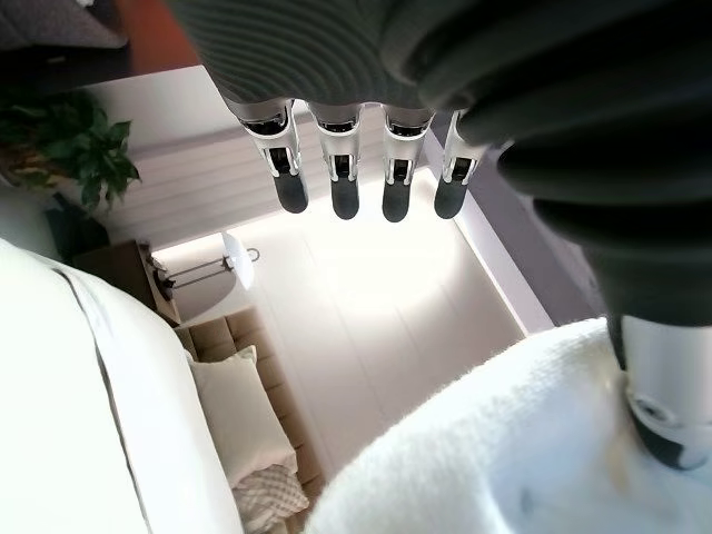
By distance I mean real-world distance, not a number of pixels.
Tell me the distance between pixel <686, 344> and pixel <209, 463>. 1.440 m
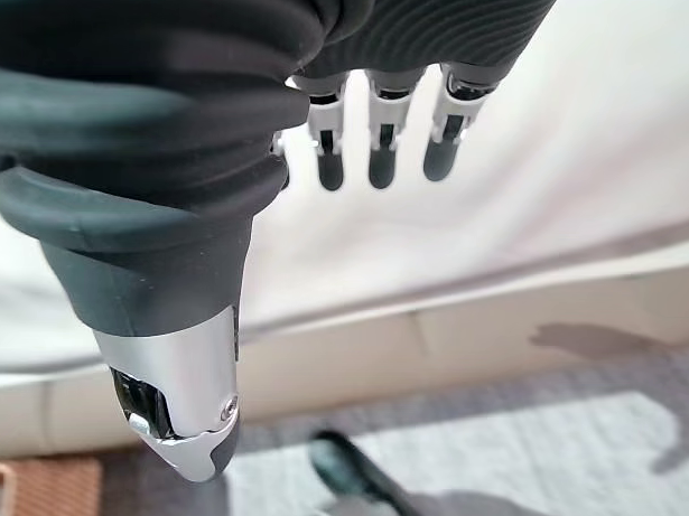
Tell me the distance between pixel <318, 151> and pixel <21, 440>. 0.472 m
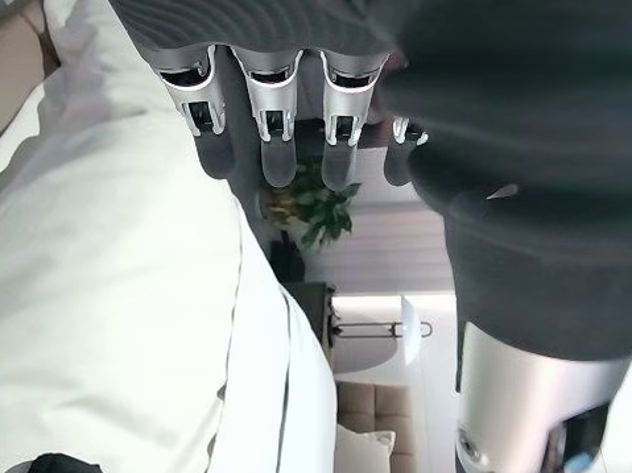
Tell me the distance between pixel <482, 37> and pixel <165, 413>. 0.605 m
